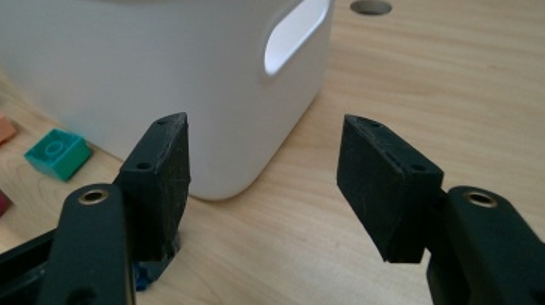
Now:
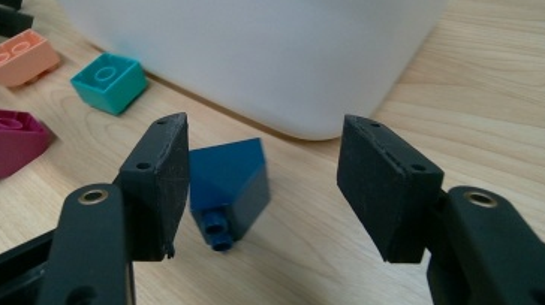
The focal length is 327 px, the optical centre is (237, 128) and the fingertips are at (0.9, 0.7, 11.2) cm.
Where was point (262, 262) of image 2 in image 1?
[171, 298]
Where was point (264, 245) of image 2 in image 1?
[172, 284]
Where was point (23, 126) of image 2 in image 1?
out of view
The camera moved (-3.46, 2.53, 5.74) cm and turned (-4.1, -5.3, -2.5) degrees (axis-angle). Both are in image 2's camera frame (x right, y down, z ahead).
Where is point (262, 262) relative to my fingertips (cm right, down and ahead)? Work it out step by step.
Match in image 1: (171, 298)
Lens distortion: small
With the camera's turn undone = (171, 298) rotated by (4.1, 5.3, 2.5) degrees = (197, 265)
Disparity in x = 197 − 262 = -65 px
Pixels from centre = 197 − 237 = -40 px
Depth = (focal length × move right − pixels from centre × move ahead) / disparity = (327 × (-3.46) − (-40) × 5.74) / (-65) = (-1131.42 − (-229.6)) / (-65) = -901.82 / (-65) = 13.9 cm
Right of the camera = (x − centre x) × depth / focal length = (262 − 237) × 13.9 / 327 = 1.1 cm
Down from the camera = (y − centre y) × depth / focal length = (262 − 128) × 13.9 / 327 = 5.7 cm
From the fingertips = (right, down, depth) − fingertips = (1.1, 5.7, 13.9) − (0.9, 0.7, 11.2) = (0.2, 5.0, 2.7) cm
Between the fingers? no
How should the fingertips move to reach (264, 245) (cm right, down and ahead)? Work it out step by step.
Match in image 1: (172, 284)
Lens distortion: small
With the camera's turn undone = (172, 284) rotated by (4.1, 5.3, 2.5) degrees = (199, 252)
Disparity in x = 199 − 264 = -65 px
Pixels from centre = 199 − 237 = -38 px
Depth = (focal length × move right − pixels from centre × move ahead) / disparity = (327 × (-3.46) − (-38) × 5.74) / (-65) = (-1131.42 − (-218.12)) / (-65) = -913.3 / (-65) = 14.1 cm
Right of the camera = (x − centre x) × depth / focal length = (264 − 237) × 14.1 / 327 = 1.2 cm
Down from the camera = (y − centre y) × depth / focal length = (245 − 128) × 14.1 / 327 = 5.0 cm
From the fingertips = (right, down, depth) − fingertips = (1.2, 5.0, 14.1) − (0.9, 0.7, 11.2) = (0.3, 4.3, 2.9) cm
Between the fingers? no
